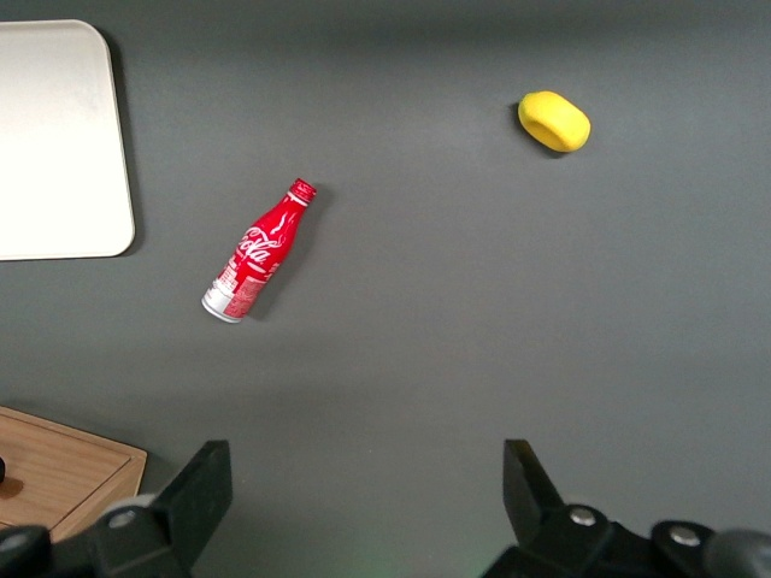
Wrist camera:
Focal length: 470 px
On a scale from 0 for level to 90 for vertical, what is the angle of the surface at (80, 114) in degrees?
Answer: 0
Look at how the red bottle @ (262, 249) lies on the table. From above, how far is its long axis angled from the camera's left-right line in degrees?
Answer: 54
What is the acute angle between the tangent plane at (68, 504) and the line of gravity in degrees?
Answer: 16
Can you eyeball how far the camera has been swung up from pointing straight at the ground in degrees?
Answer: 10
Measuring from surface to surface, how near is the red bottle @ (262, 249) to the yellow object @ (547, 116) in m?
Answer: 0.245
